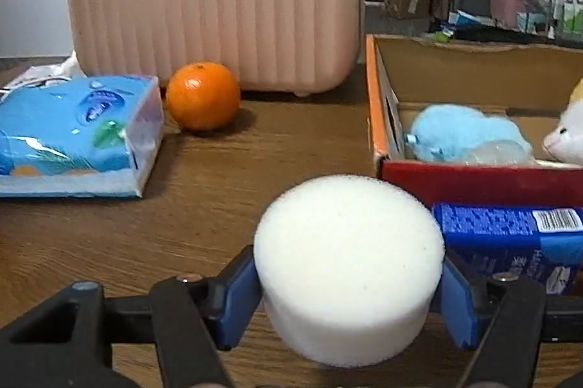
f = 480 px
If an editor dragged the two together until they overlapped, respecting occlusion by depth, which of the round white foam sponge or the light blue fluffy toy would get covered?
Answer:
the light blue fluffy toy
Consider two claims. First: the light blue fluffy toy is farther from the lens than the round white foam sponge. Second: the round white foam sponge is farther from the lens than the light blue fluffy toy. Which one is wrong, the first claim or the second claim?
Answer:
the second claim
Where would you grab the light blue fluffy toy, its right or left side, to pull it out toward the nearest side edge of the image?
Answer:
right
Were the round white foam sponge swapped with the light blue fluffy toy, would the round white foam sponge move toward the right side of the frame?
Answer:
yes
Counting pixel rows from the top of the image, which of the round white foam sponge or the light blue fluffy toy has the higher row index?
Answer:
the round white foam sponge
